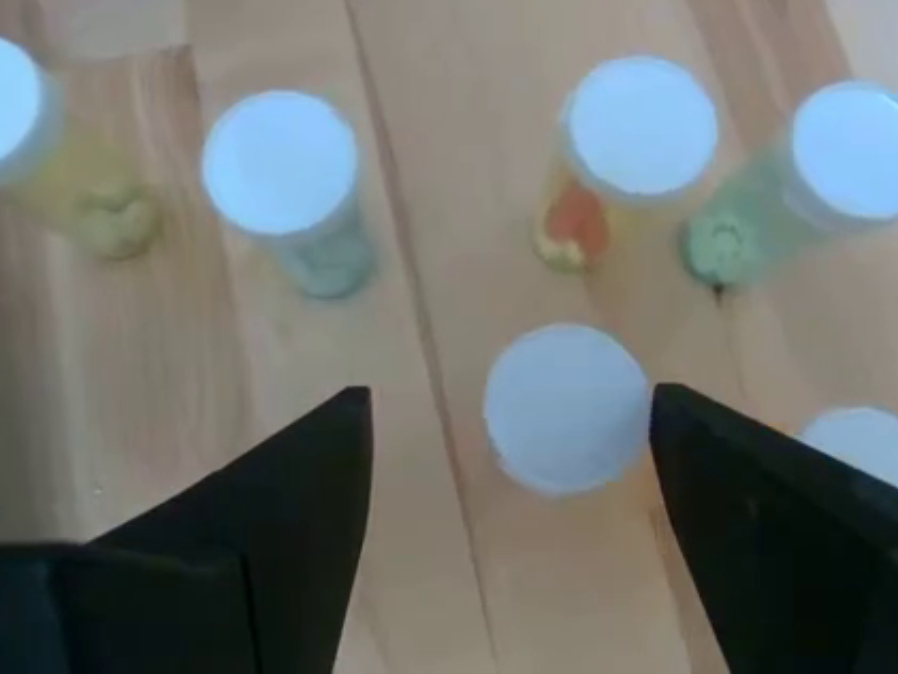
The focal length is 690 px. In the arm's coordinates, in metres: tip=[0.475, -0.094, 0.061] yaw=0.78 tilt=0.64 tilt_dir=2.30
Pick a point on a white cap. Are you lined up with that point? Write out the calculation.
White cap: at (568, 397)
Spot straight below the gripper: (519, 418)
Offset right in the picture ≈ 0.008 m
Offset up in the picture ≈ 0.004 m
Picture right, in the arm's axes = (cos(yaw), sin(yaw)) = (cos(0.78), sin(0.78)) = (0.711, 0.703)
Picture up, in the arm's axes = (-sin(yaw), cos(yaw)) = (-0.703, 0.711)
Move = offset right * picture right + offset up * picture up = 0.008 * (0.711, 0.703) + 0.004 * (-0.703, 0.711) = (0.003, 0.008) m
New position = tip + move = (0.475, -0.094) + (0.003, 0.008) = (0.478, -0.086) m
Distance to move = sqrt(0.003^2 + 0.008^2) = 0.009 m
Lined up (within 0.02 m)? 0.009 < 0.02, so yes
